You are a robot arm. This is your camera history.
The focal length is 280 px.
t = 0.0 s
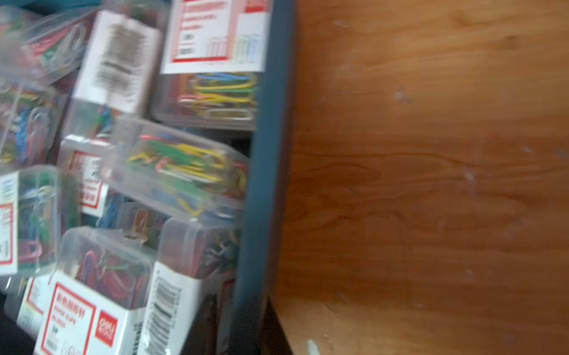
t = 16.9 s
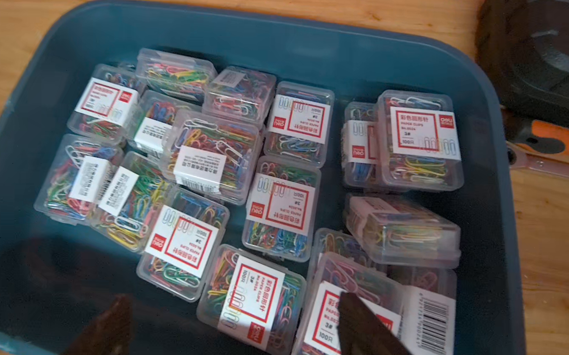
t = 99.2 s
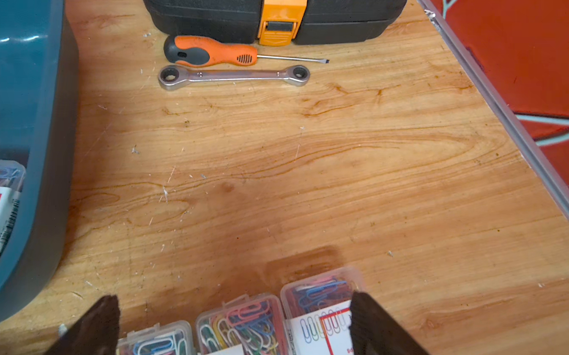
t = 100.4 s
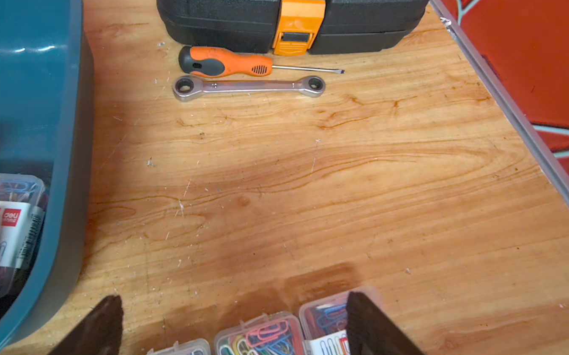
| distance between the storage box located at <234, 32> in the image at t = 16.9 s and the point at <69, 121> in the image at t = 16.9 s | 17.5cm |
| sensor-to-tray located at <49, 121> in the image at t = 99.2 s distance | 12.9cm |
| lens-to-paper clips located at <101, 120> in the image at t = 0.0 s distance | 13.6cm |
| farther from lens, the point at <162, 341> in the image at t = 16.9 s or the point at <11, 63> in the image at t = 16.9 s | The point at <11, 63> in the image at t = 16.9 s |
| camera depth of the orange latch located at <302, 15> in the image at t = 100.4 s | 22.9cm |
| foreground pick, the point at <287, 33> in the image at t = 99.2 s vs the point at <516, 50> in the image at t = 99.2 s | The point at <287, 33> in the image at t = 99.2 s |
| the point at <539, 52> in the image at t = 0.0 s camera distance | 13.6cm |
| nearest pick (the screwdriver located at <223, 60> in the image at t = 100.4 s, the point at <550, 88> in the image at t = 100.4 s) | The screwdriver located at <223, 60> in the image at t = 100.4 s |
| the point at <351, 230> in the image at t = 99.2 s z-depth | 22.7cm |
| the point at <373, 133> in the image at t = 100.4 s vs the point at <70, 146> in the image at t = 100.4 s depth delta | 13.5cm |
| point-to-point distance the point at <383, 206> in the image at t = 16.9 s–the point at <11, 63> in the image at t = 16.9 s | 42.1cm |
